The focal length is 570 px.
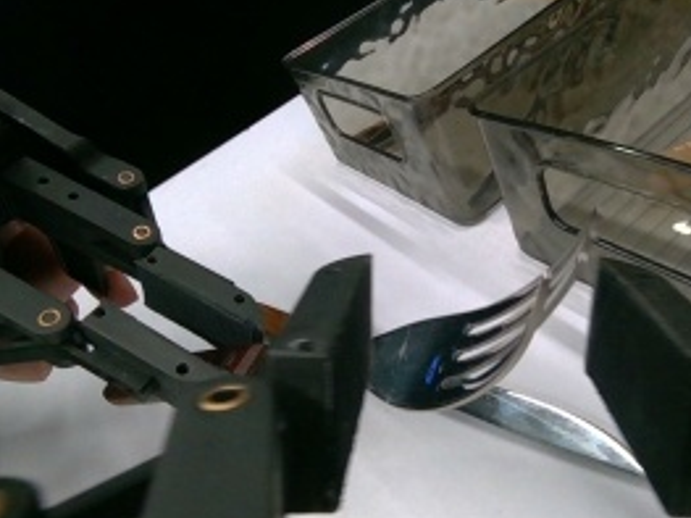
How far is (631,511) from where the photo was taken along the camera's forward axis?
0.522ft

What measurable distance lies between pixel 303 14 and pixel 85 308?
0.84 m

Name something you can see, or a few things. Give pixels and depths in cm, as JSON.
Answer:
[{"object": "knife", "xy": [558, 427], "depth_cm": 18.9}]

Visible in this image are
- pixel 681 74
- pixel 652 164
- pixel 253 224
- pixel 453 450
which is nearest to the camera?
pixel 652 164

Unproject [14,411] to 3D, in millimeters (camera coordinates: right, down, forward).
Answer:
(-186, 87, 352)

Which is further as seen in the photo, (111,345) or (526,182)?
(526,182)

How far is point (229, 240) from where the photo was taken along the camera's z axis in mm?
389

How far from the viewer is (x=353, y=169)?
38.3 centimetres

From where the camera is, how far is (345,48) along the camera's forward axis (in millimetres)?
381

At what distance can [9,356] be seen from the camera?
0.520 ft

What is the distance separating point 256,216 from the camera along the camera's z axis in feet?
1.31

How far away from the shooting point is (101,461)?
11.29 inches

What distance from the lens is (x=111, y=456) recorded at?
0.938 feet

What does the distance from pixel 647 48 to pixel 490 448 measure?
20.3cm

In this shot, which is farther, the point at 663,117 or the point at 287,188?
the point at 287,188

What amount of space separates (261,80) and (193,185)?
0.61 meters

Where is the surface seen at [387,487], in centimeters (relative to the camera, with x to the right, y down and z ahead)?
(1.5, 8.2, 20.4)

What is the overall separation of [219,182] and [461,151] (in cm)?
25.2
